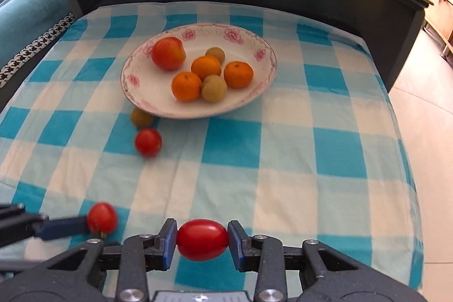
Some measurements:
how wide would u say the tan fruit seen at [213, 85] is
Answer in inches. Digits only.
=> 1.0
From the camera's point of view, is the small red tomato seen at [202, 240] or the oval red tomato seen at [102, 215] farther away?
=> oval red tomato
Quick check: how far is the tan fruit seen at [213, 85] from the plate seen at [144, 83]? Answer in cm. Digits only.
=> 9.3
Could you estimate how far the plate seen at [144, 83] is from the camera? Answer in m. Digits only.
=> 0.273
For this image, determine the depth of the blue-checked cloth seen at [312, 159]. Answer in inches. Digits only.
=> 8.3
